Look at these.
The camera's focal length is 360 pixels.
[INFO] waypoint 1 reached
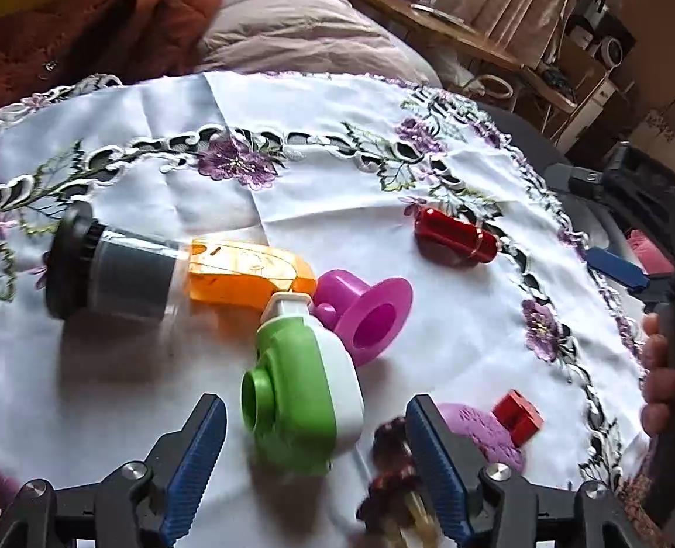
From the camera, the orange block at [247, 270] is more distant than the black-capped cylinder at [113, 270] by 4.5 cm.
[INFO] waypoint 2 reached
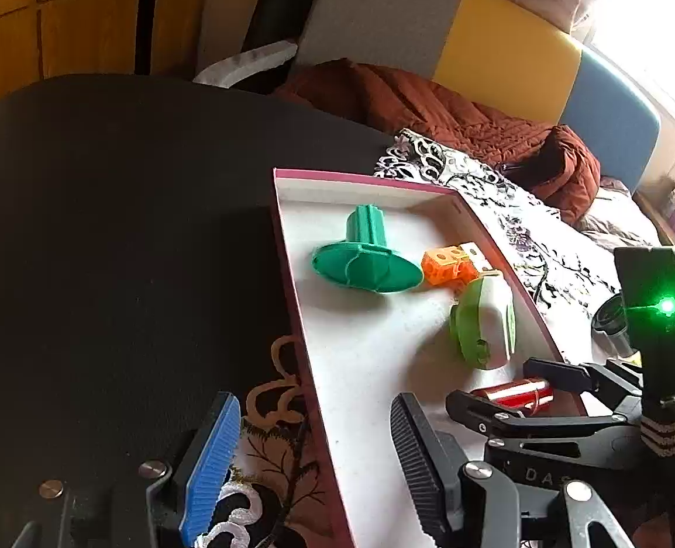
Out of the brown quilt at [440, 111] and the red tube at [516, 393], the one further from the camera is the brown quilt.
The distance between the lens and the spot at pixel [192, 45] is 110.0 cm.
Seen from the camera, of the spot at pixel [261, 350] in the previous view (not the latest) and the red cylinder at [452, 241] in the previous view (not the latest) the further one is the red cylinder at [452, 241] in the previous view (not the latest).
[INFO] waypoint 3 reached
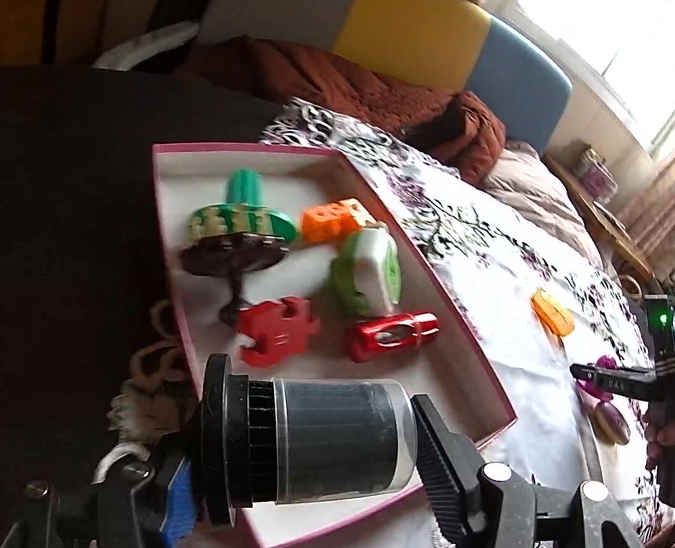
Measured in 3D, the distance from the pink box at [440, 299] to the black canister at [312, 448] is 20.7 cm.
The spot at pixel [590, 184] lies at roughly 125.9 cm from the camera.
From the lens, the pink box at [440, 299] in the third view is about 27.4 cm away.
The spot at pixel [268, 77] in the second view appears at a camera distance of 85.8 cm.
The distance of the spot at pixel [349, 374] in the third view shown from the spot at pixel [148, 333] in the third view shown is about 12.8 cm.
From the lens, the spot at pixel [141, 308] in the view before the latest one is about 20.5 cm away.
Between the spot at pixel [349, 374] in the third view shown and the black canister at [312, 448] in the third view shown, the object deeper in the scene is the spot at pixel [349, 374] in the third view shown.
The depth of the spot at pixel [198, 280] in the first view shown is 17.5 cm.
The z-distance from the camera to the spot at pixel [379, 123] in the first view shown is 35.7 cm.
